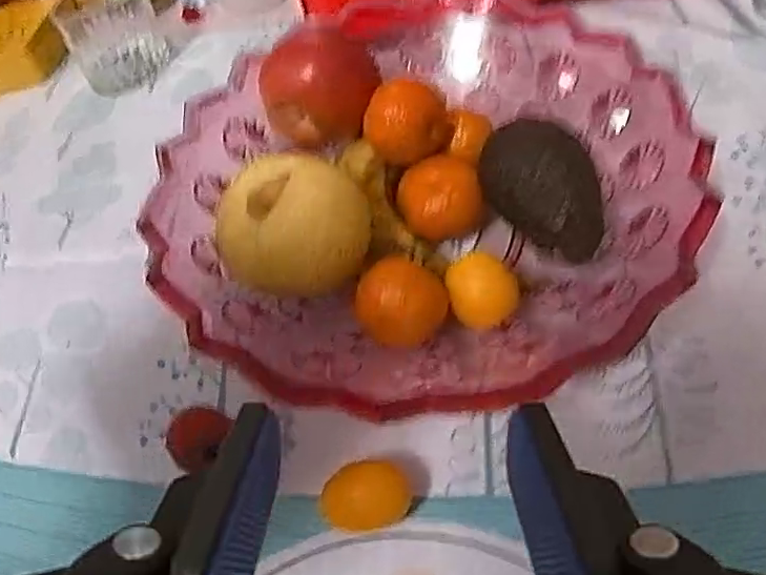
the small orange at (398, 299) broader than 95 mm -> no
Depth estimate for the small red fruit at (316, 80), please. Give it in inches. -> about 12.6 in
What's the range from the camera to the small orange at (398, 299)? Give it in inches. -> about 10.6 in
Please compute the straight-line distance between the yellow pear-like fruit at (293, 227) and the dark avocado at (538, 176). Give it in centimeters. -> about 11.3 cm
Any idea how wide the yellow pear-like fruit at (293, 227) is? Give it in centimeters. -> about 7.0 cm
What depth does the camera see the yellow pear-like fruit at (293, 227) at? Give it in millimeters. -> about 266 mm
